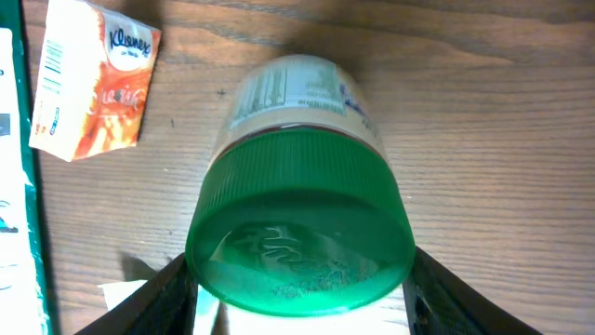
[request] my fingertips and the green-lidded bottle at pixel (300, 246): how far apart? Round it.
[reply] 2 cm.
